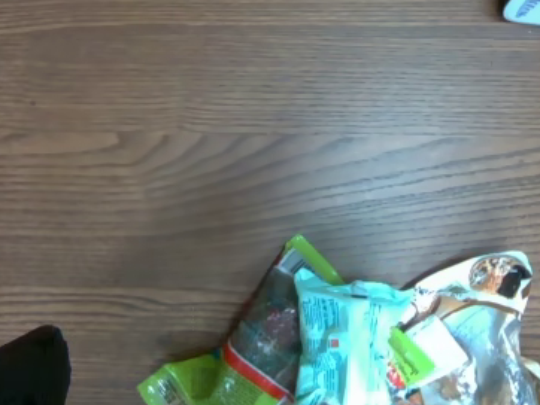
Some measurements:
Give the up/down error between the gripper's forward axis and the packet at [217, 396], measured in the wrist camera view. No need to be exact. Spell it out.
down two hundred four millimetres
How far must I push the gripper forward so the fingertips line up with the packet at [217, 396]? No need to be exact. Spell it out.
one hundred sixty-three millimetres
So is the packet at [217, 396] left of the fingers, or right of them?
left
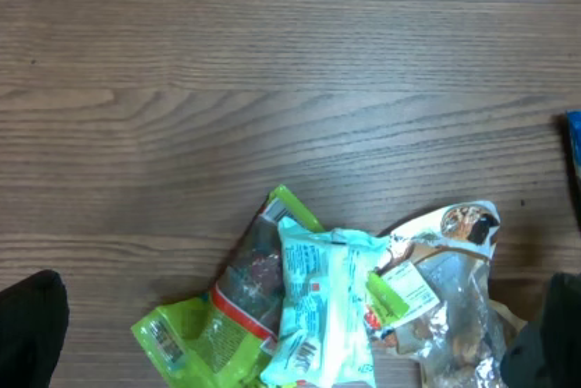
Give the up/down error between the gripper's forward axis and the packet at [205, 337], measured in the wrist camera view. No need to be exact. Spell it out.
down two hundred seven millimetres
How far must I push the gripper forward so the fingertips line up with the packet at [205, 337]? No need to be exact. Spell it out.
one hundred sixty-five millimetres
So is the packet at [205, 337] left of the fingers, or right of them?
left
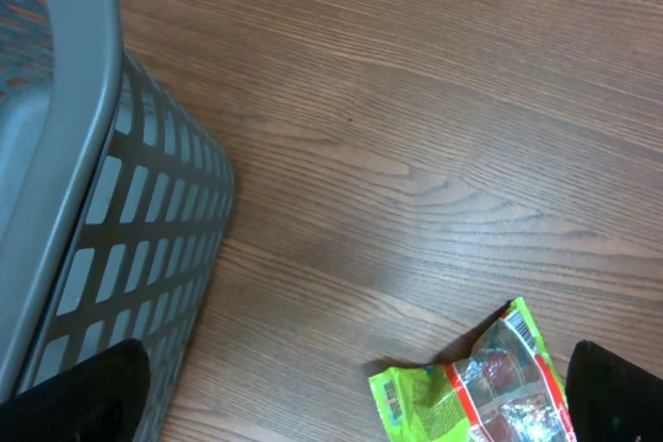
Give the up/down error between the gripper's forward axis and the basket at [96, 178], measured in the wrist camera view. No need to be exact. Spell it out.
up thirty-four millimetres
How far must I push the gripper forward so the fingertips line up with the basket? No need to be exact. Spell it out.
thirty-four millimetres
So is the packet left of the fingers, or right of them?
right
